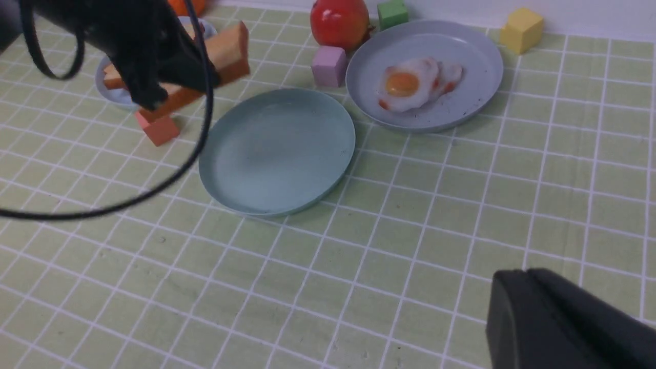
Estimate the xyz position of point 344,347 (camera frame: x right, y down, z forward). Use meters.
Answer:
(0.006, 0.137, 0.413)

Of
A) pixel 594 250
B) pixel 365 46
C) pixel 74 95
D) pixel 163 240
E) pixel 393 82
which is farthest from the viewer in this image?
pixel 74 95

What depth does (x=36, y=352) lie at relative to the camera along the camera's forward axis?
1.525ft

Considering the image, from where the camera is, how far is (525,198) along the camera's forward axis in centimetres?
46.3

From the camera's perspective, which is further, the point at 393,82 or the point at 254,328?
the point at 393,82

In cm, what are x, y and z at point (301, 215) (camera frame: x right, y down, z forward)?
(-3.9, 2.5, 50.1)

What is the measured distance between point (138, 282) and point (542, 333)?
1.569ft

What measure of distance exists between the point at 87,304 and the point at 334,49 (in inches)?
15.99

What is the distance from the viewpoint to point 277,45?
0.675 m

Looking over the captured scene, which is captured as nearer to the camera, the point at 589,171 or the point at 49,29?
the point at 589,171

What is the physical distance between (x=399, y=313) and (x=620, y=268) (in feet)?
0.644

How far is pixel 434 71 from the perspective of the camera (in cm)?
55.5

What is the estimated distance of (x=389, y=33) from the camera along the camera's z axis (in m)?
0.616

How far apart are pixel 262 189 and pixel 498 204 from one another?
25.4 cm

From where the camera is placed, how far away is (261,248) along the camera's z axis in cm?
48.6

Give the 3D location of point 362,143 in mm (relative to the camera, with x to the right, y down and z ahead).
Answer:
(28, -57, 540)

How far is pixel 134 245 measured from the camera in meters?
0.518

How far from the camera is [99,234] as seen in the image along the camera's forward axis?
535 millimetres

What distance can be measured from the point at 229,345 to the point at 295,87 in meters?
0.339

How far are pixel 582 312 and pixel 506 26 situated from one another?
0.550m

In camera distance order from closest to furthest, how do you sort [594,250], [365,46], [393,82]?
[594,250], [393,82], [365,46]

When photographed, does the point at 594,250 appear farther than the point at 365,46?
No

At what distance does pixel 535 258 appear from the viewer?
427mm
